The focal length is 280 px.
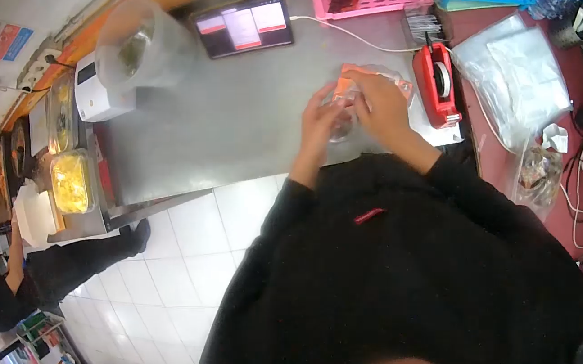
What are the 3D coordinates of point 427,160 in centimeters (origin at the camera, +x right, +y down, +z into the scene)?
(20.7, -3.2, 38.6)

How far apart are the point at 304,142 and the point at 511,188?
0.555 meters

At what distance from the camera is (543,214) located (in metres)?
0.499

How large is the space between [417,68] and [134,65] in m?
0.786

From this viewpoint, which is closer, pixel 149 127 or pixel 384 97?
pixel 384 97

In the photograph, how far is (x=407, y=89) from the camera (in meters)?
0.572

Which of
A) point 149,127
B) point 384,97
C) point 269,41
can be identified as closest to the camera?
point 384,97

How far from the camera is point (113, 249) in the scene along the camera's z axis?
202.7 cm

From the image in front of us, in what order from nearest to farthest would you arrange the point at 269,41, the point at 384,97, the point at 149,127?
the point at 384,97 → the point at 269,41 → the point at 149,127

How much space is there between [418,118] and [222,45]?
0.568 m

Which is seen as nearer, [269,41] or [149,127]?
[269,41]

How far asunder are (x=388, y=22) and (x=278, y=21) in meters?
0.278

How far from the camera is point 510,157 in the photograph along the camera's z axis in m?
0.546

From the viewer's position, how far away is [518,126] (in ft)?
1.710

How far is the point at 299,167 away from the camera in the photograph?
1.484 ft

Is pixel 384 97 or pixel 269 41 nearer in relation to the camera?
pixel 384 97

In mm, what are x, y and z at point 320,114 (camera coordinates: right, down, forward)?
(47, -113, 454)

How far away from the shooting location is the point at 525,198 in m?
0.504

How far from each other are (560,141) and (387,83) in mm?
569

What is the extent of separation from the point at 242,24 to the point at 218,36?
0.075 metres

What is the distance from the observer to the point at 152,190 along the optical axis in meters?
0.861

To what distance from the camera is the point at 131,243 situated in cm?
193.3

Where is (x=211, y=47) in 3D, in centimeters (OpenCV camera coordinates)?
(-23.4, -36.7, 68.4)
